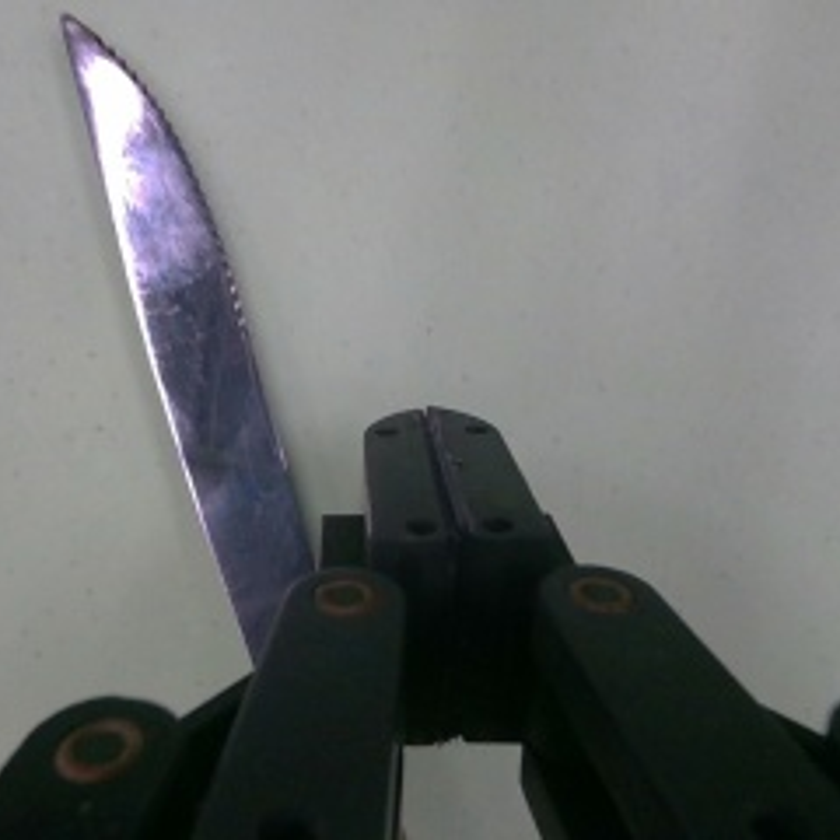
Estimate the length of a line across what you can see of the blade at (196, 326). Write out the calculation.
Physical size ≈ 1.6 cm
Edge pixels: (145, 342), (239, 314)
Size in pixels = √((239 - 145)² + (342 - 314)²) = 98 px
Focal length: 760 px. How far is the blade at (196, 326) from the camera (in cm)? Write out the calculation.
Distance from the camera = focal length × physical size / size in pixels = 760 × 1.6 / 98 = 12.4 cm
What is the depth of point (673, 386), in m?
0.14
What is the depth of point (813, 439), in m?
0.14
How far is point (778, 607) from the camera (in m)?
0.13
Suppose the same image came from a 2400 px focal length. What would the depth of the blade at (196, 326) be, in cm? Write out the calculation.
Distance from the camera = focal length × physical size / size in pixels = 2400 × 1.6 / 98 = 39.2 cm
